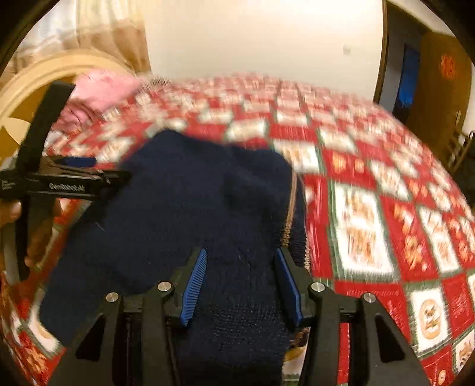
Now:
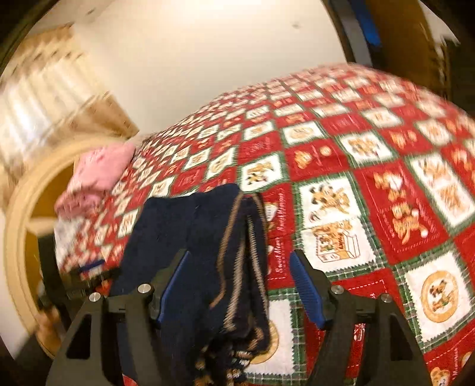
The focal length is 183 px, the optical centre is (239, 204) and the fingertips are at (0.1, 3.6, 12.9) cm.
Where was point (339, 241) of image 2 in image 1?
[366, 247]
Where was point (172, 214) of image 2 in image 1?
[197, 156]
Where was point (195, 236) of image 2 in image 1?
[234, 191]
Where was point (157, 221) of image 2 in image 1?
[173, 154]
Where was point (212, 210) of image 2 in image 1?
[258, 172]
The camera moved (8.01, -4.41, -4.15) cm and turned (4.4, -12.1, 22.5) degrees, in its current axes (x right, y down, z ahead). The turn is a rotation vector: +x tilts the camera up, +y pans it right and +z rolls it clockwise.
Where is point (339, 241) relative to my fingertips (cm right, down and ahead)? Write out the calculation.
In image 1: (366, 247)
Lens distortion: too large to triangulate
Depth: about 17.2 cm
Right of the camera: about 10.6 cm
Down from the camera: about 4.0 cm
From the fingertips = (right, down, depth) - fingertips = (10.6, 4.0, 17.2) - (0.1, 3.6, 12.9) = (10.5, 0.4, 4.3) cm
Between the fingers? no
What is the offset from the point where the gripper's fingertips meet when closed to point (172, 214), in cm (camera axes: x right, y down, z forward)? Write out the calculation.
In image 1: (197, 156)
Lens distortion: small
With the camera's turn undone = (197, 156) rotated by (-4.4, 12.1, -22.5) degrees = (224, 183)
Parallax in x = 224 - 172 = 52 px
Pixels from centre = 224 - 239 = -15 px
Depth = (focal length * move right - pixels from centre * move ahead) / parallax = (183 * 8.01 - (-15) * (-4.15)) / 52 = (1465.83 - 62.25) / 52 = 1403.58 / 52 = 27.0 cm
Right of the camera: about -10.4 cm
Down from the camera: about 1.6 cm
From the fingertips = (right, down, depth) - fingertips = (-10.4, 1.6, 27.0) - (0.1, 3.6, 12.9) = (-10.5, -2.0, 14.1) cm
Between the fingers? no
